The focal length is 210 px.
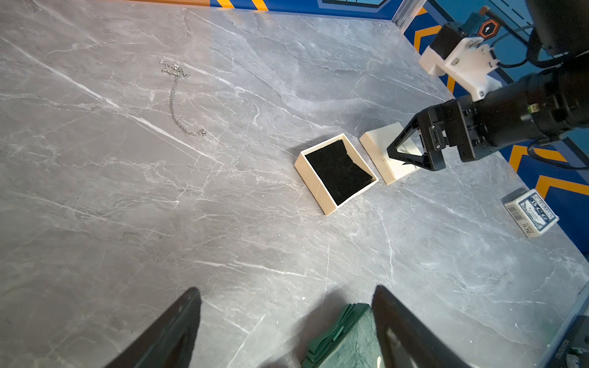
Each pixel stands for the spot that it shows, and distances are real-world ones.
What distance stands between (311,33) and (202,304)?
1.722 ft

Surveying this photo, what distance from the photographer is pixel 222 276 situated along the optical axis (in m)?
0.220

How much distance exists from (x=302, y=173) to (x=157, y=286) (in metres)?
0.205

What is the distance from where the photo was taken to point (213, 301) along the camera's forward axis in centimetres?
20.9

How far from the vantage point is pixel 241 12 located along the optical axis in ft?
1.419

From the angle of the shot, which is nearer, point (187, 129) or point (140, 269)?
point (140, 269)

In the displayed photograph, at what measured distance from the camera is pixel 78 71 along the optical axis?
271 mm

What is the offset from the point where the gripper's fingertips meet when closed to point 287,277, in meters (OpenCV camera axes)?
(-0.001, 0.054, 0.142)

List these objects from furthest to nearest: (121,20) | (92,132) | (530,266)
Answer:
(530,266)
(121,20)
(92,132)

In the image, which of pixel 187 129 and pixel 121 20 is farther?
pixel 121 20

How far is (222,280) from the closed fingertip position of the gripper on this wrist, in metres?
0.149

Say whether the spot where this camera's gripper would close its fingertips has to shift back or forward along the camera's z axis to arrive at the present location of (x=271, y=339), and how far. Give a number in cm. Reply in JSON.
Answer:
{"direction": "forward", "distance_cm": 11.3}

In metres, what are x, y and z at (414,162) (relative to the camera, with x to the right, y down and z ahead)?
(0.165, -0.022, 0.270)

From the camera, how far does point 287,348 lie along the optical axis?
0.687ft

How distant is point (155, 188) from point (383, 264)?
300 mm

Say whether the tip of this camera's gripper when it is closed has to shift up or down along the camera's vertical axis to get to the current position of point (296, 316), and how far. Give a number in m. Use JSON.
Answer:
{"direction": "down", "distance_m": 0.088}

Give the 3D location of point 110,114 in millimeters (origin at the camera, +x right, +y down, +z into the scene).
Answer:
(-223, -78, 260)

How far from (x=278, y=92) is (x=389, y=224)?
271 mm

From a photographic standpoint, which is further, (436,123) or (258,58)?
(258,58)

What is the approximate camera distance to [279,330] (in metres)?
0.214

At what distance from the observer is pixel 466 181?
403 millimetres

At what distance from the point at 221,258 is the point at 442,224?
345mm

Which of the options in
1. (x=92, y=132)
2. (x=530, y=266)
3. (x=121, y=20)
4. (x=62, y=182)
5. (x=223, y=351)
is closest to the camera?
(x=223, y=351)

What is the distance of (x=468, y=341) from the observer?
267 mm

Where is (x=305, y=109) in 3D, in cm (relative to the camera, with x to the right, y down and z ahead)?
(3.0, -11.5, 36.1)

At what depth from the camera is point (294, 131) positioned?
0.334 meters

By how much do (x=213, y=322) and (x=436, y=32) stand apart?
2.756ft
